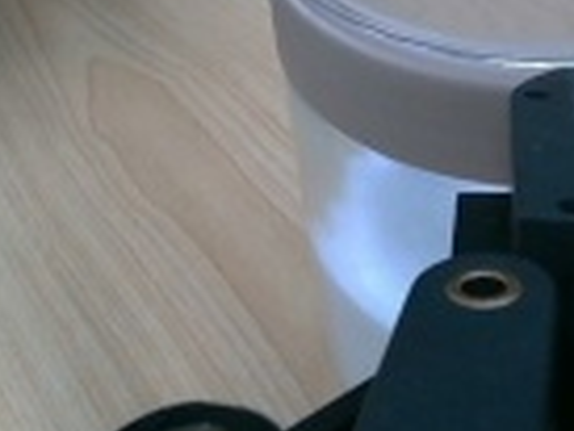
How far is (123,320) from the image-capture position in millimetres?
205

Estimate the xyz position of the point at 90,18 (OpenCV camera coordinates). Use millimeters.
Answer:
(-57, -60, 290)

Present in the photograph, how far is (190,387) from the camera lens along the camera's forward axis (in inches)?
7.51

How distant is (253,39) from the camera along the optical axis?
0.274 metres

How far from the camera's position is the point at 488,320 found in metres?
0.069

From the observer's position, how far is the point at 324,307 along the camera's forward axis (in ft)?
0.634

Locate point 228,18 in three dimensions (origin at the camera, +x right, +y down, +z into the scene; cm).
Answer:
(-1.7, -6.0, 28.3)

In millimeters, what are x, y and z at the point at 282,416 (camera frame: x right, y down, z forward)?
(0, 38, 182)

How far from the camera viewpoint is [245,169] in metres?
0.234

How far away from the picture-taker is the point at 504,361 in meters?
0.064

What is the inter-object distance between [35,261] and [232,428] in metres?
0.164

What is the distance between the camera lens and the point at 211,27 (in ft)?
0.923

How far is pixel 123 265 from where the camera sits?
0.217 meters
